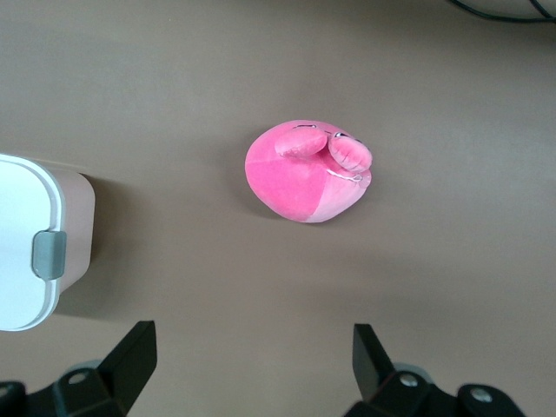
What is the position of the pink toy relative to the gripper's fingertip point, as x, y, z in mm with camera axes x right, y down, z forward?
(46, -114, 264)
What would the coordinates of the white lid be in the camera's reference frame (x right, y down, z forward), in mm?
(-316, -16, 424)
